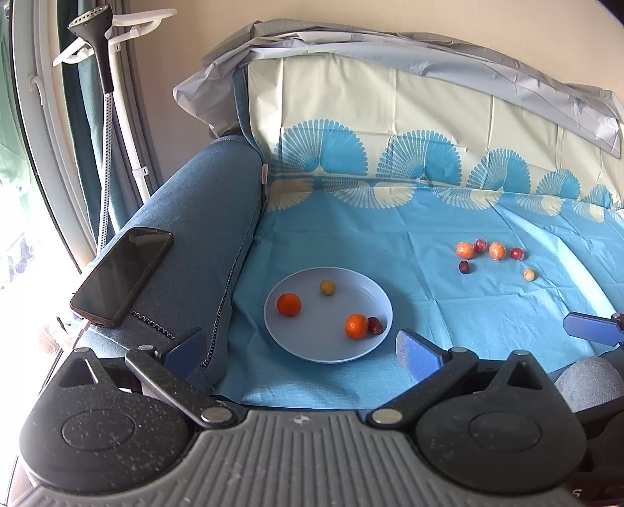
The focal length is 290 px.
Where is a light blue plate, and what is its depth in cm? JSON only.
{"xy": [296, 347], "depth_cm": 40.0}
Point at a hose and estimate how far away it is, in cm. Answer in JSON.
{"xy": [107, 143], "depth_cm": 59.2}
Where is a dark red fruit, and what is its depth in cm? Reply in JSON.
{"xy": [375, 325], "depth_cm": 41.3}
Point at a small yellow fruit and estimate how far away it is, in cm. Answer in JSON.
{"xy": [327, 287], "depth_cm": 48.7}
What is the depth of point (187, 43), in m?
0.725
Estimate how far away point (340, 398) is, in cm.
33.9
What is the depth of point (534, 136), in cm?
66.1
